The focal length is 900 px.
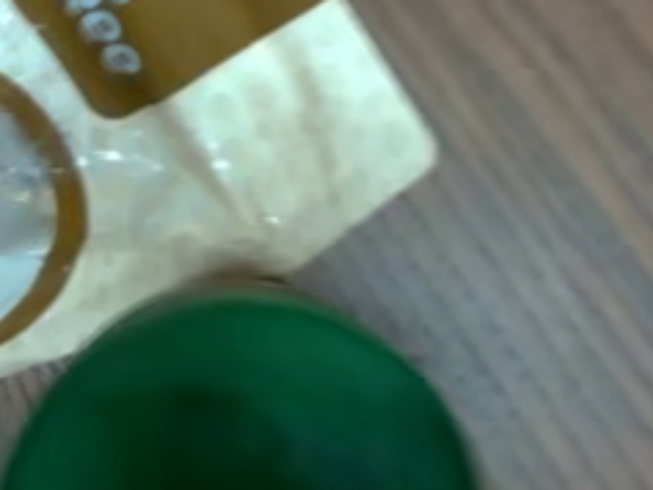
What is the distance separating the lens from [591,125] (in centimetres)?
21.0

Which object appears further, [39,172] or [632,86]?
[632,86]

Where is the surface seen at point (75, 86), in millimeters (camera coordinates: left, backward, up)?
(49, -169, 31)

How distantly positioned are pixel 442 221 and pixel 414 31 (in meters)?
0.044

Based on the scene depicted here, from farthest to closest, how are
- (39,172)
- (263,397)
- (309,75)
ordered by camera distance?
1. (309,75)
2. (39,172)
3. (263,397)

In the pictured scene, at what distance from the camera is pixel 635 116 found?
21.2 cm

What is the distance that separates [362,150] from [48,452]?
0.357 feet

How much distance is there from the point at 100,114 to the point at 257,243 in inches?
1.64

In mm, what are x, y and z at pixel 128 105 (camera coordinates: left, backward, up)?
(40, -175, 28)

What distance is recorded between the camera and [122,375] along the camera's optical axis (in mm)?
111

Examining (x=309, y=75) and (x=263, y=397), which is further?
(x=309, y=75)

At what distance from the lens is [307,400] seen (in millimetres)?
114

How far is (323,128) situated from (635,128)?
7.3 centimetres

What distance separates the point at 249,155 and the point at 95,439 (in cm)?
8.6

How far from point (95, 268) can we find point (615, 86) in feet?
0.410

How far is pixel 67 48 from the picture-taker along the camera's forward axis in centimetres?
17.1

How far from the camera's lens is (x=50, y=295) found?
177mm

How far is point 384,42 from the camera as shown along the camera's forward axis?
0.674 feet

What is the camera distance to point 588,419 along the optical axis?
20.8 cm

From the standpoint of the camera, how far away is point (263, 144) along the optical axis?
18.6cm

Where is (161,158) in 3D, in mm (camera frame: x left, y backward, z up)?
(33, -175, 17)

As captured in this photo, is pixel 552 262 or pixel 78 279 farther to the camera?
pixel 552 262

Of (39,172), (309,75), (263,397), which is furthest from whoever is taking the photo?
(309,75)
